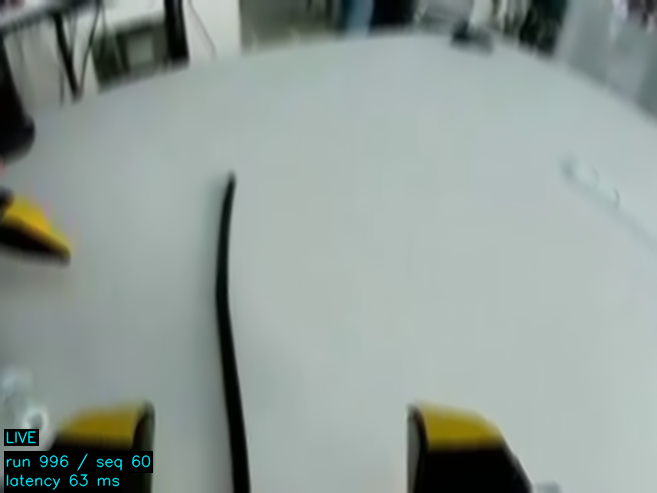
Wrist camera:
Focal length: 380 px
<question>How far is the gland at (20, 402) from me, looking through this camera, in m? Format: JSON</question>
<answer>{"estimate_m": 0.126}</answer>
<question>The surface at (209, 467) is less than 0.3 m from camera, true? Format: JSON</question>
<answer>{"estimate": true}</answer>
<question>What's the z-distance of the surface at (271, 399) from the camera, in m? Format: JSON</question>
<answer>{"estimate_m": 0.153}</answer>
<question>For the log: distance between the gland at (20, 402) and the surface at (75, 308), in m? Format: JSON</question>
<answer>{"estimate_m": 0.063}</answer>
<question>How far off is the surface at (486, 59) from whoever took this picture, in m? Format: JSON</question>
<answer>{"estimate_m": 0.597}</answer>
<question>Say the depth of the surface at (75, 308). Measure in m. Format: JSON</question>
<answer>{"estimate_m": 0.171}</answer>
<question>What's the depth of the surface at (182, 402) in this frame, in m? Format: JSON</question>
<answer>{"estimate_m": 0.146}</answer>
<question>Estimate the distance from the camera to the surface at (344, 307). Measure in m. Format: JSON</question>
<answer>{"estimate_m": 0.193}</answer>
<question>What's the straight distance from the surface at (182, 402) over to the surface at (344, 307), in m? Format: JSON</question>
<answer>{"estimate_m": 0.092}</answer>
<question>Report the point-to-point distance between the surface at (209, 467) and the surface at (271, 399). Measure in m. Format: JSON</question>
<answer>{"estimate_m": 0.040}</answer>
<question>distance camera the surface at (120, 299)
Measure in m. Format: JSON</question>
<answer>{"estimate_m": 0.179}</answer>
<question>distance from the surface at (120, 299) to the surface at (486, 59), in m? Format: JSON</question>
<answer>{"estimate_m": 0.694}</answer>
